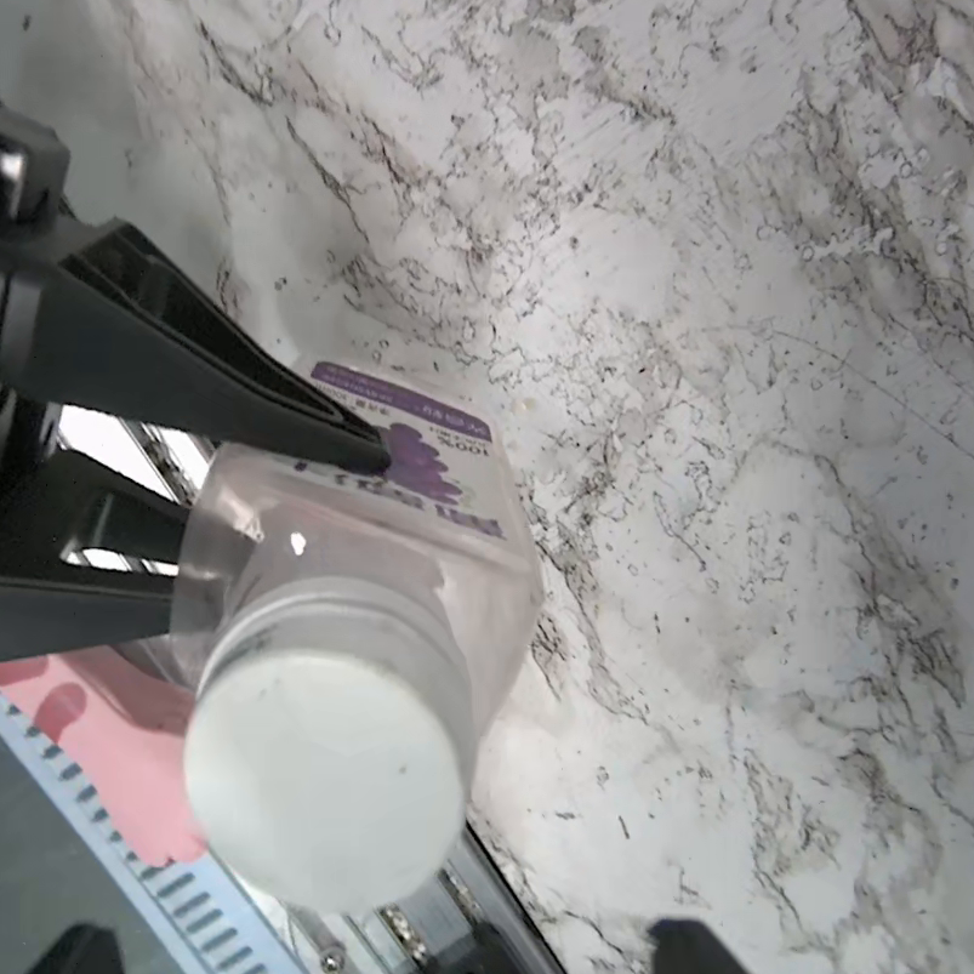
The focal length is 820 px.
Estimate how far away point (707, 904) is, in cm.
37.9
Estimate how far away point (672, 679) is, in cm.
35.2
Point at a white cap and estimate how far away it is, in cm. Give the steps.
Location: (334, 736)
Edge pixels: (190, 723), (472, 765)
Span in the image = √((472 - 190)² + (765 - 723)²) = 285 px
Real span ≈ 4.2 cm
Distance from the camera = focal length × real span / span in the image = 820 × 4.2 / 285 = 12.1 cm
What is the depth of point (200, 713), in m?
0.121
